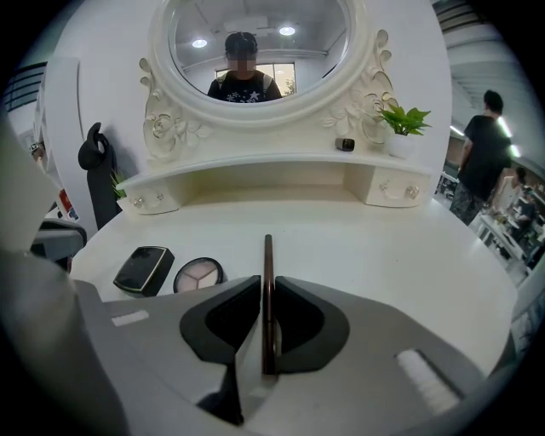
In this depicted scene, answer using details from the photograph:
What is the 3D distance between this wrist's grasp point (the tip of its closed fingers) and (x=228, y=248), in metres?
0.065

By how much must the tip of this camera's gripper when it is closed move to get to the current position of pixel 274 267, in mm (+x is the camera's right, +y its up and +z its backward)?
(11, -1, -19)

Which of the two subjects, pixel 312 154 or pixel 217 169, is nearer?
pixel 312 154

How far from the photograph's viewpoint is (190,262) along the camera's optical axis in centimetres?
11.2

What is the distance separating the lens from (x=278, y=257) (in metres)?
0.136

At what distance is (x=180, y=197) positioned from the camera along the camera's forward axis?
247 millimetres

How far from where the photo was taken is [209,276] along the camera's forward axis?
101 mm

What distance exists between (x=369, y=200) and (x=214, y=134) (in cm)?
35.4

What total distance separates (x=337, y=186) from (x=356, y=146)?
0.350 feet

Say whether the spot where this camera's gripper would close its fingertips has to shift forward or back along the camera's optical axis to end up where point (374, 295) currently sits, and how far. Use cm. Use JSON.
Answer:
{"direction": "back", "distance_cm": 2.0}

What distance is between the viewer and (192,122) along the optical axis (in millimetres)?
235

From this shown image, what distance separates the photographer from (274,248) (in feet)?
0.486

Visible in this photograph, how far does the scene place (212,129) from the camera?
0.808ft

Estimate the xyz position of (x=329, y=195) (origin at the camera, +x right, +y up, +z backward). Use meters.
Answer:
(0.119, 0.040, -0.249)

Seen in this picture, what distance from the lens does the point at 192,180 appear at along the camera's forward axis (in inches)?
11.03

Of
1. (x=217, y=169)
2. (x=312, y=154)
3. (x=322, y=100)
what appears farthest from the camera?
(x=217, y=169)

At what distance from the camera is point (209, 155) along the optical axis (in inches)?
11.04

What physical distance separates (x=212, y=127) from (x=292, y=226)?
10.91 inches

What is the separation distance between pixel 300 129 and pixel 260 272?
28.0cm

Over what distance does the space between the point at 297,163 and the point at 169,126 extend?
0.327 m

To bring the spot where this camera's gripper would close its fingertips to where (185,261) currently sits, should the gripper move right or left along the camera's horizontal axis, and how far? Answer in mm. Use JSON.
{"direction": "left", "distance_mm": 98}

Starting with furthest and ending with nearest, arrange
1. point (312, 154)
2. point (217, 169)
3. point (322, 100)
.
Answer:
point (217, 169), point (322, 100), point (312, 154)

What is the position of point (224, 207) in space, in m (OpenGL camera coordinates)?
(-0.090, 0.015, -0.239)

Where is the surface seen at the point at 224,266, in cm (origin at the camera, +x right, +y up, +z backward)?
(-5.0, -5.6, -12.9)

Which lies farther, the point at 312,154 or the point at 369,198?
the point at 369,198

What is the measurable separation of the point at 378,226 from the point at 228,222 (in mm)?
232

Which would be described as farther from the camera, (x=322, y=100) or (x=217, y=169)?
(x=217, y=169)
